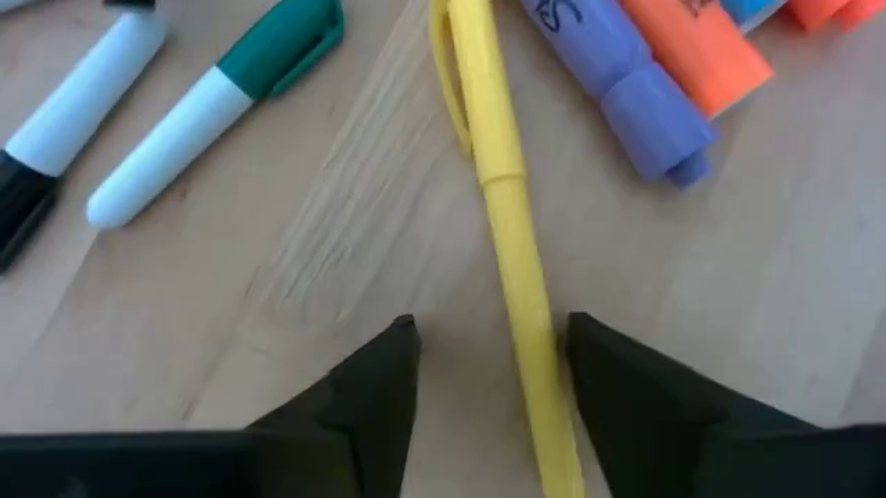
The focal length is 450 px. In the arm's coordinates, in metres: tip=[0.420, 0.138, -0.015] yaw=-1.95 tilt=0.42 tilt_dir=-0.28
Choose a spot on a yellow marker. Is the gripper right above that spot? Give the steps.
Yellow marker: pixel (511, 223)
Going straight down, the gripper lands at: (487, 331)
Gap right in the image ~ 0.005 m
Gap up in the image ~ 0.026 m
Image right, in the arm's axes = (cos(yaw), sin(yaw)) = (cos(-1.95), sin(-1.95)) = (-0.370, -0.929)
Image up, in the arm's axes = (-sin(yaw), cos(yaw)) = (0.929, -0.370)
Move = gap right * image right + gap up * image up = 0.005 * (-0.370, -0.929) + 0.026 * (0.929, -0.370) = (0.022, -0.014) m
Goal = tip + move = (0.420, 0.138) + (0.022, -0.014) = (0.442, 0.124) m
Distance to move = sqrt(0.022**2 + (-0.014)**2) = 0.026 m
Lined up (within 0.02 m)? 0.026 >= 0.02, so no
